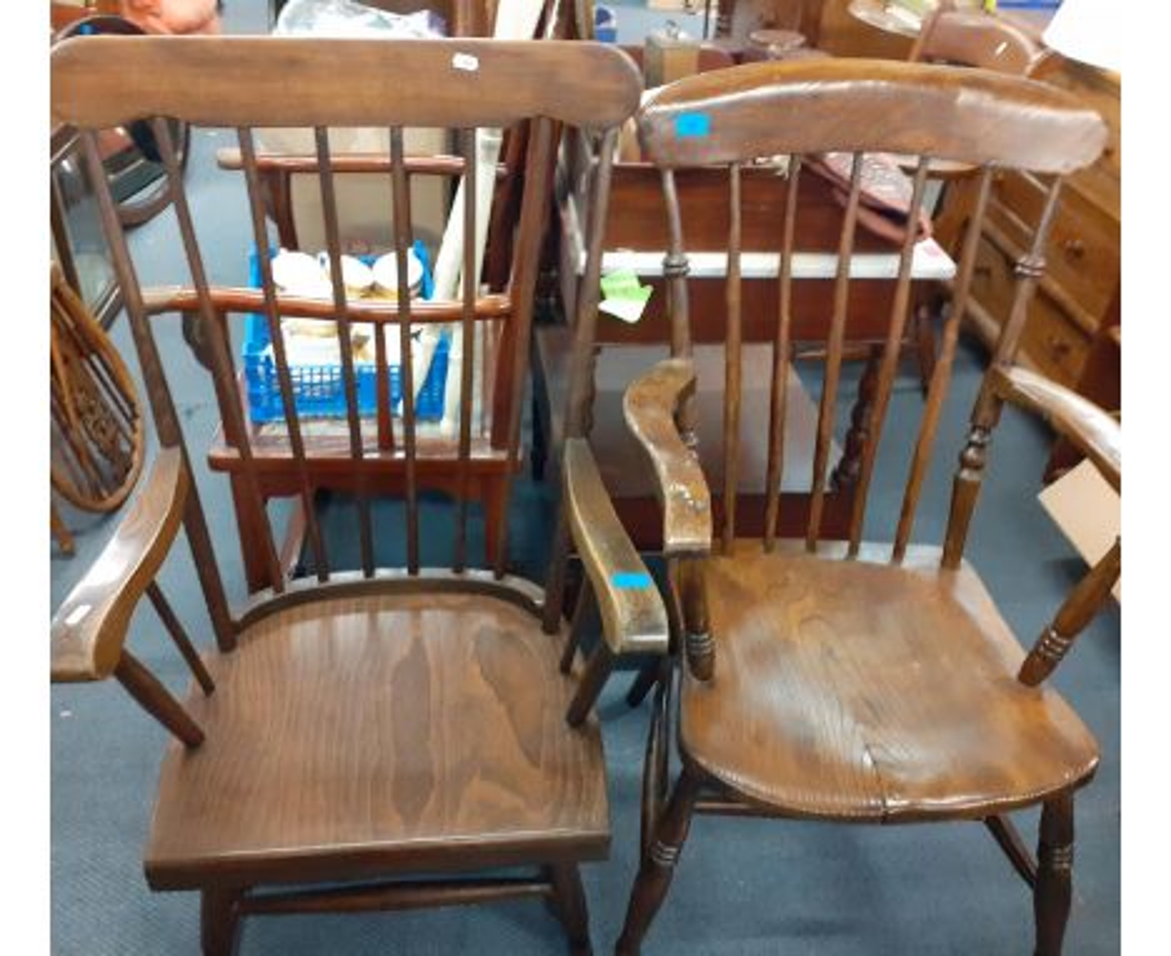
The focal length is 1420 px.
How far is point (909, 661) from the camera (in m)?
1.635
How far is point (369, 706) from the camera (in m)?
1.575
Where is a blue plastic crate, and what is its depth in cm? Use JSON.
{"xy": [329, 379], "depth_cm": 199.0}
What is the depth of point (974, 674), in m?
1.618
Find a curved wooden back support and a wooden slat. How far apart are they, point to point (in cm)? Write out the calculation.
Curved wooden back support: at (869, 116), depth: about 157.2 cm
Wooden slat: at (278, 354), depth: about 156.7 cm
Gap in the image plane: about 70.5 cm
Depth gap = 157.2 - 156.7 = 0.5 cm
Straight-line distance = sqrt(gap in the image plane^2 + depth gap^2) = sqrt(70.5^2 + 0.5^2) = 70.5 cm
